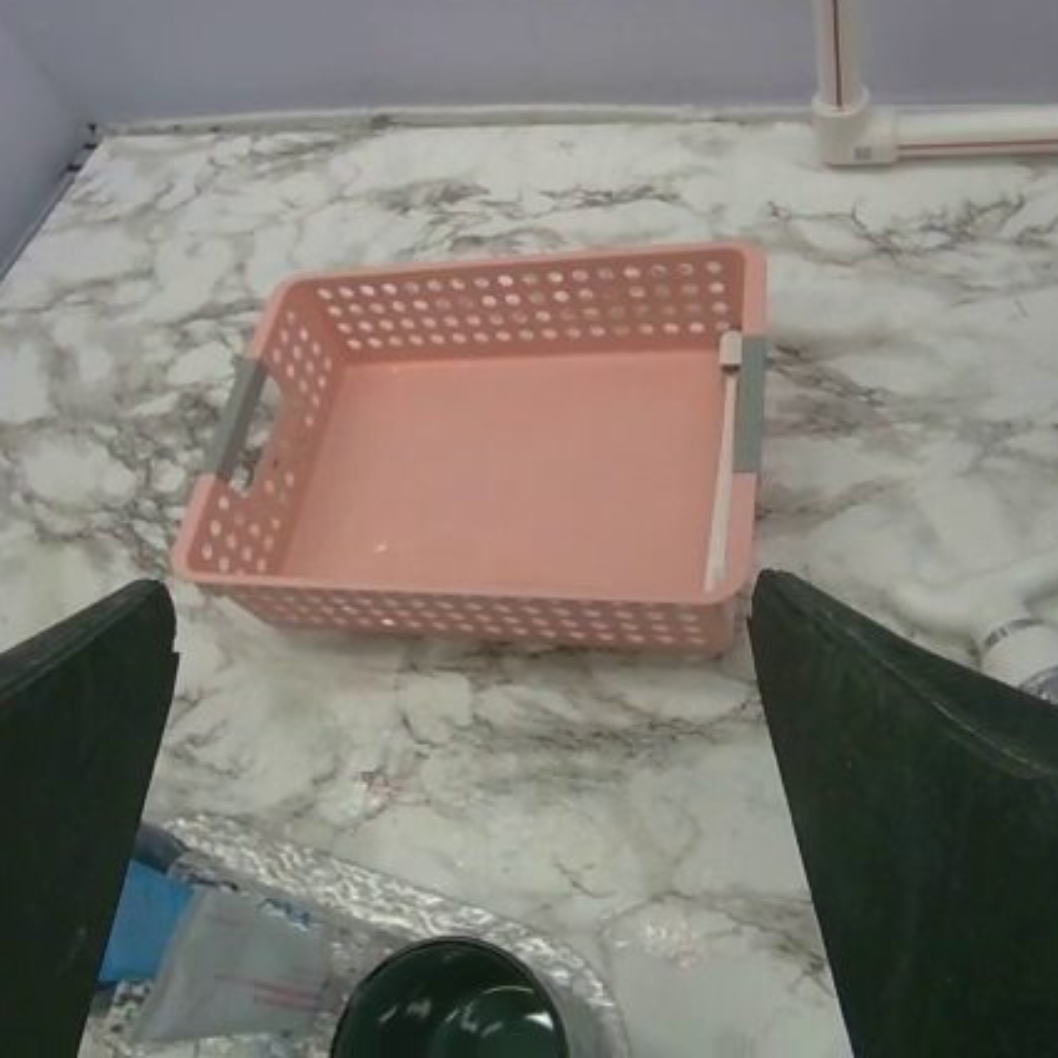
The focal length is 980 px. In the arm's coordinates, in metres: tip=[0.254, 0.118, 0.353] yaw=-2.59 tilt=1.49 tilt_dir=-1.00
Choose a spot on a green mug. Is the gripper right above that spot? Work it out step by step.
Green mug: at (456, 1014)
Going straight down, the gripper lands at: (719, 955)
Error right in the image ≈ -0.105 m
Error up in the image ≈ -0.021 m
Image right, in the arm's axes = (cos(yaw), sin(yaw)) = (cos(-2.59), sin(-2.59)) = (-0.852, -0.524)
Image up, in the arm's axes = (-sin(yaw), cos(yaw)) = (0.524, -0.852)
Move = error right * image right + error up * image up = -0.105 * (-0.852, -0.524) + (-0.021) * (0.524, -0.852) = (0.078, 0.073) m
New position = tip + move = (0.254, 0.118) + (0.078, 0.073) = (0.332, 0.191) m
Distance to move = sqrt(0.078^2 + 0.073^2) = 0.107 m
Lined up (within 0.02 m)? 0.107 >= 0.02, so no
